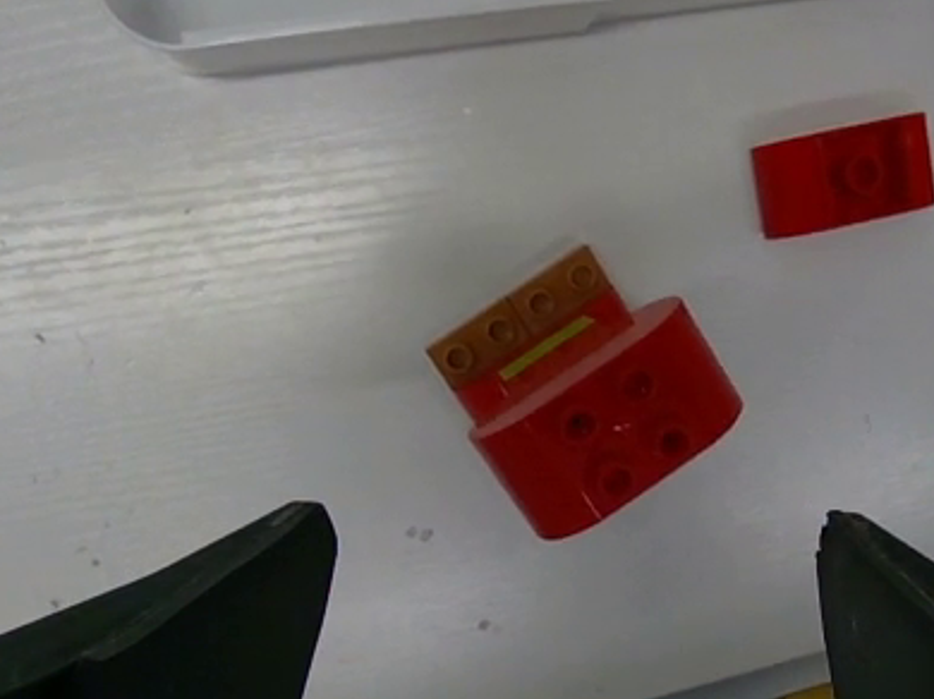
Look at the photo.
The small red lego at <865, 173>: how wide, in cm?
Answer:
3.1
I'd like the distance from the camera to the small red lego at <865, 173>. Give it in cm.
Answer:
31.3
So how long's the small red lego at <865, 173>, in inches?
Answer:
2.3
